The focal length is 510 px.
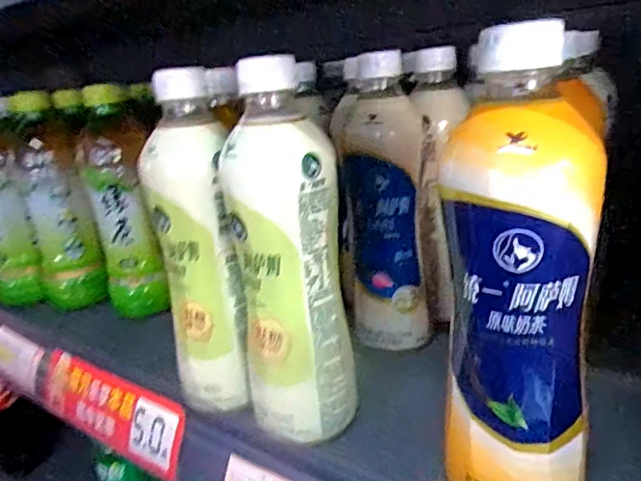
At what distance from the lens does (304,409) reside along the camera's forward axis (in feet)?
0.97

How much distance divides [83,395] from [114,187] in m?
0.18

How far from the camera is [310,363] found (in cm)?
28.7

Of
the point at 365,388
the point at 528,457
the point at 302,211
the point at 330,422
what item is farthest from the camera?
the point at 365,388

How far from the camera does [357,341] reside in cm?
39.4

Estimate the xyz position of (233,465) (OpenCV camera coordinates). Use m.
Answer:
(-0.054, 0.138, 0.313)

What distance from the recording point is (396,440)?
382 millimetres

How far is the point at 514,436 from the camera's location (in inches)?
8.53

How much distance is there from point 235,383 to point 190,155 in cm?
15.2

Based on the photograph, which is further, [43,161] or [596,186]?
[43,161]

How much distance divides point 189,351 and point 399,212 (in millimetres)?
171

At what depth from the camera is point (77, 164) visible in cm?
46.1

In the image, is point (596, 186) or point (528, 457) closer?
point (596, 186)

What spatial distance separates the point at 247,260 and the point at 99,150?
0.25 metres

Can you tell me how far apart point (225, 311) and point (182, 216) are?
68mm

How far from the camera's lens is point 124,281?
19.35 inches

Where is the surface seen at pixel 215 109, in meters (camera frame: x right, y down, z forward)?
(-0.063, -0.079, 0.305)

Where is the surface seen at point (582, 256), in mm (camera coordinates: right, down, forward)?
(102, 6, 197)

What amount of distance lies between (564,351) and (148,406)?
0.29 meters

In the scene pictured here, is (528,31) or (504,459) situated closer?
(528,31)

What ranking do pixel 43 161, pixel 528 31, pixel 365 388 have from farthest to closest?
1. pixel 43 161
2. pixel 365 388
3. pixel 528 31

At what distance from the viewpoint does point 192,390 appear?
340 millimetres

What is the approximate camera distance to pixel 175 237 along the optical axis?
0.30 m
